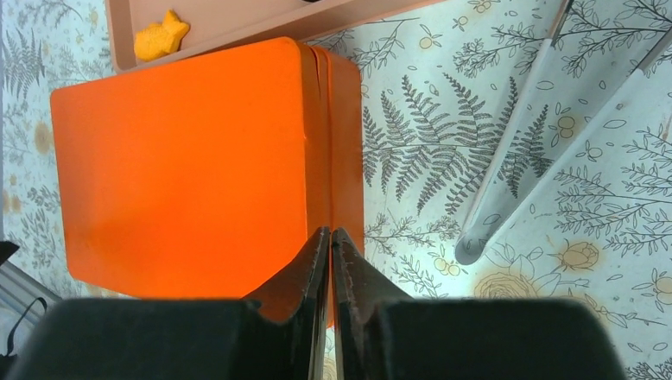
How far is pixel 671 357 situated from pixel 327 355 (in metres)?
0.248

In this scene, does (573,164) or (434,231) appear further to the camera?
(434,231)

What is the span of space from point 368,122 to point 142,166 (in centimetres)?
19.1

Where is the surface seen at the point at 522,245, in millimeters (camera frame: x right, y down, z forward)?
(124, 37, 250)

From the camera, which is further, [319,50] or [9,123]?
[9,123]

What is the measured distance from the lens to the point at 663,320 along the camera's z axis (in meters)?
0.219

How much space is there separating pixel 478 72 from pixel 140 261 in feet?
1.032

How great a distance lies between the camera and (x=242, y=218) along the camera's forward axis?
0.261 metres

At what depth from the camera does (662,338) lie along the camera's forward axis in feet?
0.723

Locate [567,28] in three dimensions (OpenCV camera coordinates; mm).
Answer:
(140, -98, 225)

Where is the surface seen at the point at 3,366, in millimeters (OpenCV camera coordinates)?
(-379, 201, 418)

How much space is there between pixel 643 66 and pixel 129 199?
38.2 cm

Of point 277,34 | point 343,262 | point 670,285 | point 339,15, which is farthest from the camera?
point 277,34

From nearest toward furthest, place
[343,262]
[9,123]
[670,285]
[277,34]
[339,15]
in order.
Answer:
1. [343,262]
2. [670,285]
3. [339,15]
4. [277,34]
5. [9,123]

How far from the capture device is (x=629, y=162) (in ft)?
0.716

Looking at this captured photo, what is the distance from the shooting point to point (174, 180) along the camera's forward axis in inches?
11.45

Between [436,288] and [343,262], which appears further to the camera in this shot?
[436,288]

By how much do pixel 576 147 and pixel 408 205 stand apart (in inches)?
4.48

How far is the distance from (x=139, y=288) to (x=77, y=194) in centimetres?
12.4

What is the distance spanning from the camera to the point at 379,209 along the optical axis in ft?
0.965

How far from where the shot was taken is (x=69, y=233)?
1.280 feet

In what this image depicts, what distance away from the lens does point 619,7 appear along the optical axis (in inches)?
8.36

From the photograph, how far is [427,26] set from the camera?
262mm
